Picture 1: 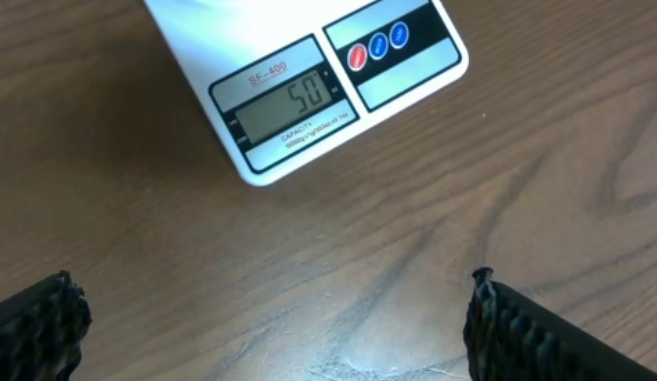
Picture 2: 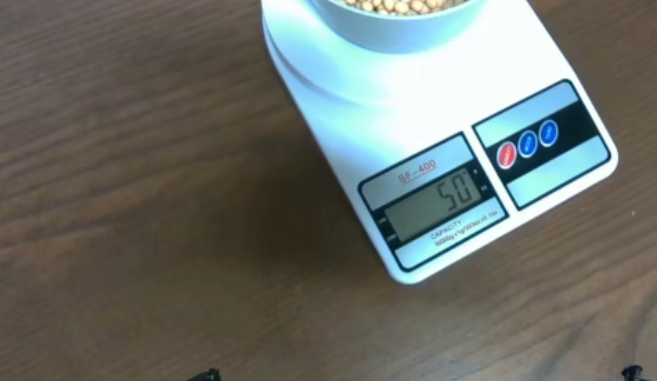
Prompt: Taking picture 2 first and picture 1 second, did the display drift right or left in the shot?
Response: Left

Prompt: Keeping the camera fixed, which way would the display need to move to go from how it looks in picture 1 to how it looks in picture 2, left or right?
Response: Right

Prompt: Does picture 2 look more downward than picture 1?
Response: No

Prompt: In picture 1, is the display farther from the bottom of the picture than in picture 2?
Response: Yes

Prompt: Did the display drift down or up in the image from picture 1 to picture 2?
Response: Down

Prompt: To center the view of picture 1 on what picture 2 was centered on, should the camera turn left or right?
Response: Left

